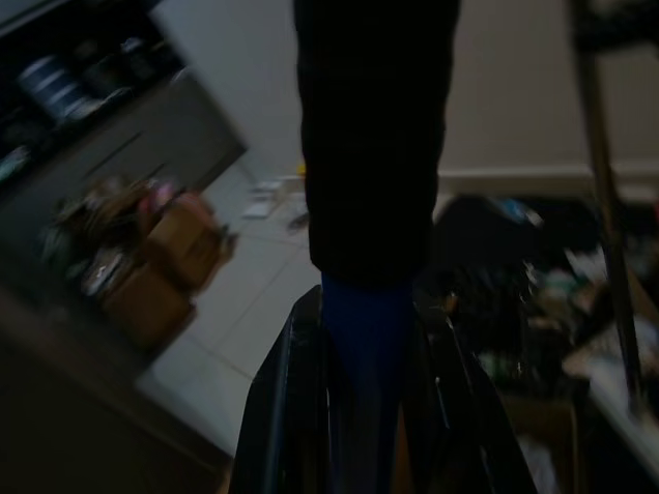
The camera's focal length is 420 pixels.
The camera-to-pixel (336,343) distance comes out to 78 millimeters.
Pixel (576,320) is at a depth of 816 millimeters.
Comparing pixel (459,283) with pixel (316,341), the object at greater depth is pixel (459,283).
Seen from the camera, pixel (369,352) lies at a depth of 77 millimeters.
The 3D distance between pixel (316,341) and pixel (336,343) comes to 7 millimeters.
